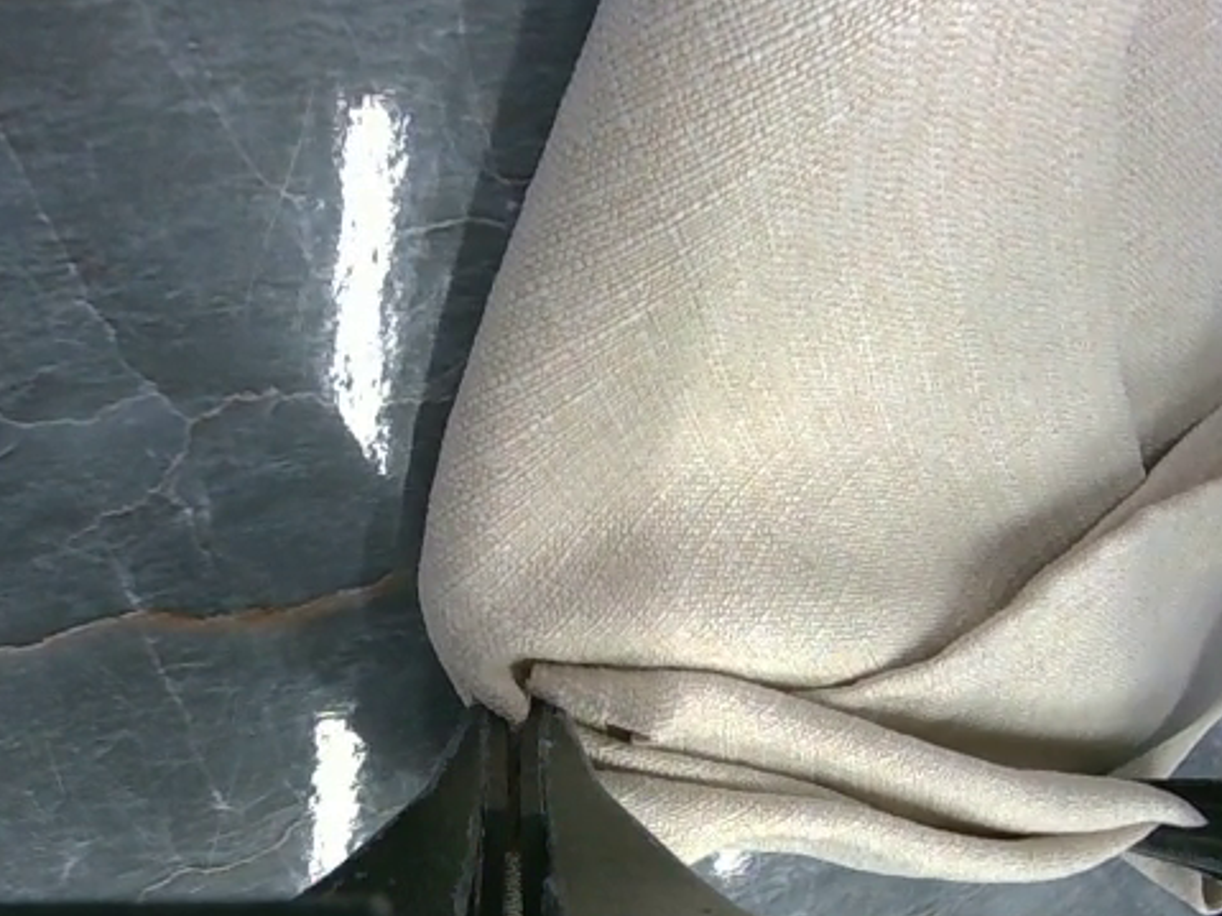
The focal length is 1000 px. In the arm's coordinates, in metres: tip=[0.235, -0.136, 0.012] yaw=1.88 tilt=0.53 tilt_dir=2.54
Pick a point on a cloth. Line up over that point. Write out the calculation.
Cloth: pixel (886, 470)
Spot straight below the gripper: (503, 703)
Offset right in the image ~ 0.061 m
Offset up in the image ~ 0.030 m
Image right, in the arm's axes = (cos(yaw), sin(yaw)) = (cos(1.88), sin(1.88)) = (-0.304, 0.953)
Image up, in the arm's axes = (-sin(yaw), cos(yaw)) = (-0.953, -0.304)
Move = offset right * image right + offset up * image up = 0.061 * (-0.304, 0.953) + 0.030 * (-0.953, -0.304) = (-0.047, 0.049) m
Target = tip + move = (0.235, -0.136) + (-0.047, 0.049) = (0.188, -0.087) m
Distance to move = sqrt((-0.047)**2 + 0.049**2) = 0.068 m
Already lined up (within 0.02 m)? 0.068 >= 0.02, so no
